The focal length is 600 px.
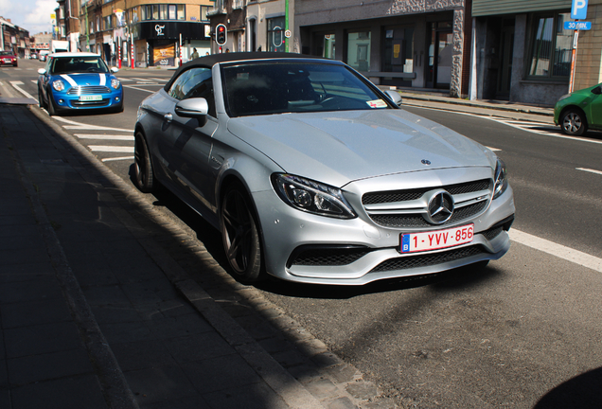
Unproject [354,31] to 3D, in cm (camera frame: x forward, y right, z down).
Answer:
(3105, 275, -890)

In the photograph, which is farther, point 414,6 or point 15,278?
point 414,6

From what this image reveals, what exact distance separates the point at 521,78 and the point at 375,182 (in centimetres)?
1957

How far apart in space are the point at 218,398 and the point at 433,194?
1721mm

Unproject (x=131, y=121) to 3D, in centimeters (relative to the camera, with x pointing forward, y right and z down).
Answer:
(1422, -401, -195)

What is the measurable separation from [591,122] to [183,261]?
34.1 ft

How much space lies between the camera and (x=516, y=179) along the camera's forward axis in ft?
25.8

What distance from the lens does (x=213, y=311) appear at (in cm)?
363

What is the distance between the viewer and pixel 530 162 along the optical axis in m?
9.23

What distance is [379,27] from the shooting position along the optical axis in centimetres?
2891

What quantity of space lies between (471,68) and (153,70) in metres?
39.5

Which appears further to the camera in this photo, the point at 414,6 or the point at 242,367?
the point at 414,6

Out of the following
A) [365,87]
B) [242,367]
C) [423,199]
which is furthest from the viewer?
[365,87]

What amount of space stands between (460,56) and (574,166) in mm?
15288

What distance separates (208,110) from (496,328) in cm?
272

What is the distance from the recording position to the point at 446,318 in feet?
11.8

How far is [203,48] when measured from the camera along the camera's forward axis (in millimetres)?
70312

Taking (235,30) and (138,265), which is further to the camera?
(235,30)

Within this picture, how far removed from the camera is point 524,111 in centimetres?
1820

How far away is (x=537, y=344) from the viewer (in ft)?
10.7

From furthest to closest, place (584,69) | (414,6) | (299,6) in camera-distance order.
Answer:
(299,6) → (414,6) → (584,69)

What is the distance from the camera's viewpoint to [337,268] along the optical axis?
141 inches

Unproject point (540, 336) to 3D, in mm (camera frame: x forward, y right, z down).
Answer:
(3342, 1330, 732)
